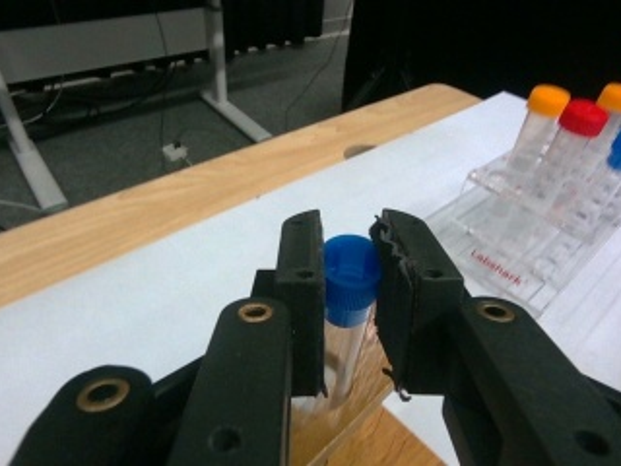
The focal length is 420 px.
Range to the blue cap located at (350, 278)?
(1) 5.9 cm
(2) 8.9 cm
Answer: 2
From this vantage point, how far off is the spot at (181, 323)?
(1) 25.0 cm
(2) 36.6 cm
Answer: 1
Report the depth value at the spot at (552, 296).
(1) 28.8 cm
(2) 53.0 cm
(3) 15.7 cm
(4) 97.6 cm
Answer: 1
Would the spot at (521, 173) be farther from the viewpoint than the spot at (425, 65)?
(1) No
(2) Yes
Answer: 1
